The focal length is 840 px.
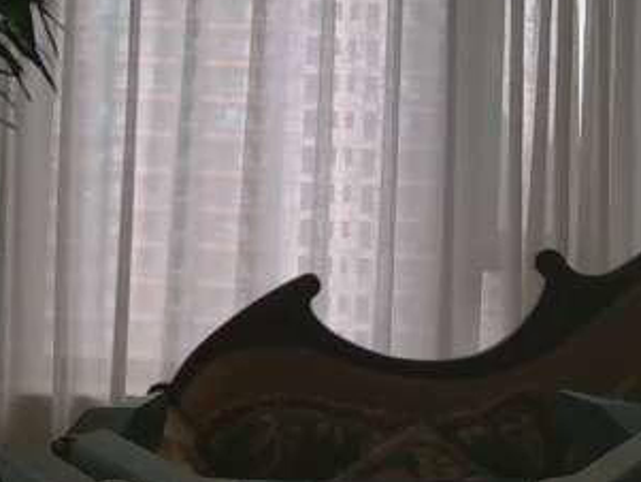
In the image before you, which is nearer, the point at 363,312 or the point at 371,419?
the point at 371,419

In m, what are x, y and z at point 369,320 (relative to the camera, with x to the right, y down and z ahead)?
(0.140, 0.231, 2.450)

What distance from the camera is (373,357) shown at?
1.871 meters

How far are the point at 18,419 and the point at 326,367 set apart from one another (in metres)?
1.111

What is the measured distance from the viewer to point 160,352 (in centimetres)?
242.8

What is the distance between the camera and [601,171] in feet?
8.145

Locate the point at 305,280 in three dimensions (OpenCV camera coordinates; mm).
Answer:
(-35, 87, 1886)

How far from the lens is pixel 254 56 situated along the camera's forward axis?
2.426 meters

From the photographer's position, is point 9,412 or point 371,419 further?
point 9,412

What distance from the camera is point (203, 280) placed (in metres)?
2.429

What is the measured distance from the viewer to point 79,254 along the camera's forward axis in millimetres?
2421

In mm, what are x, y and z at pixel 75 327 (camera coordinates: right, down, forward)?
(-708, 248, 2423)

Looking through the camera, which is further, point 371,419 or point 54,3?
point 54,3

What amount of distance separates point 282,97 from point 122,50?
1.584ft

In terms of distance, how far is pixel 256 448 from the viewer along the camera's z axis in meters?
1.583

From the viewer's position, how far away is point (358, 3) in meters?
2.437

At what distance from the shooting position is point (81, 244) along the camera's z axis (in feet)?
7.944

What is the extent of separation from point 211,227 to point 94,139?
1.389ft

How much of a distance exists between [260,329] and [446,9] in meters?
1.166

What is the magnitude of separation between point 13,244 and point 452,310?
1291mm

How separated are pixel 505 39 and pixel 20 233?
153.2cm
